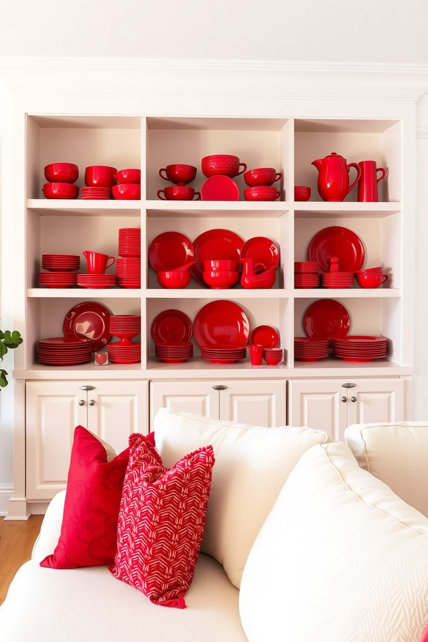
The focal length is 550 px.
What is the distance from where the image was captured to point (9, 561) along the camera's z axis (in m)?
2.66

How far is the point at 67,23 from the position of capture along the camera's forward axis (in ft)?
8.62

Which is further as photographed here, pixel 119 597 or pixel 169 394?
pixel 169 394

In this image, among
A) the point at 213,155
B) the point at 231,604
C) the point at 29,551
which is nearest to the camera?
the point at 231,604

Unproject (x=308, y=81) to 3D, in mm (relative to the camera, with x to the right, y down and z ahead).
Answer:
(544, -1375, 3152)

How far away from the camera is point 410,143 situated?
322 centimetres

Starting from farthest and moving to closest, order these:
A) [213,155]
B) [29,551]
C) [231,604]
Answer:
[213,155] > [29,551] > [231,604]

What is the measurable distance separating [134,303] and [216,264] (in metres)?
0.63

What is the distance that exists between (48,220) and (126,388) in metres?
1.20

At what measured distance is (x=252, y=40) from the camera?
2814mm

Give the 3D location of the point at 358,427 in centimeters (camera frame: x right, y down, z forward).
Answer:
(42, 31, 158)

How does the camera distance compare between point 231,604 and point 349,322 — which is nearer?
point 231,604

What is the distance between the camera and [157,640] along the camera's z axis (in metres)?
1.23

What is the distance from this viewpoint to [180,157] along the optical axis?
3.50 meters

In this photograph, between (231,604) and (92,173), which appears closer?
(231,604)

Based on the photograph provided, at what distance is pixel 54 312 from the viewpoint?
138 inches

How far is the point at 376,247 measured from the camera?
3598 mm

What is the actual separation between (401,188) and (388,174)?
0.26m

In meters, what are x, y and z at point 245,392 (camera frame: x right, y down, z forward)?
(0.18, 0.41, 3.15)

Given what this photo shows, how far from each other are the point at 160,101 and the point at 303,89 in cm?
82

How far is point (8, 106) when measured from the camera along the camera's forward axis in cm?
325

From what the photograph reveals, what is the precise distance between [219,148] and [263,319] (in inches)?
44.6

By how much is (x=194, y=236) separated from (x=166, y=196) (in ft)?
1.19
